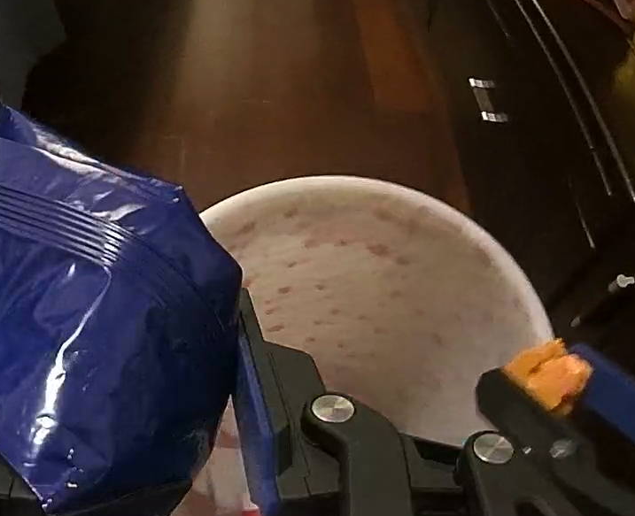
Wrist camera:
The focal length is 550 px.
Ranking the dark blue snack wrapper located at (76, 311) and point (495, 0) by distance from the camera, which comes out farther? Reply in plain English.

Of the two, the dark blue snack wrapper located at (76, 311) and point (495, 0), the farther is point (495, 0).

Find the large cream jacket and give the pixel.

I don't see any large cream jacket in this image.

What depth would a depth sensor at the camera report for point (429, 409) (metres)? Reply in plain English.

The camera is separated from point (429, 409) by 0.376 metres.

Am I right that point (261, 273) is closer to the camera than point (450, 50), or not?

yes

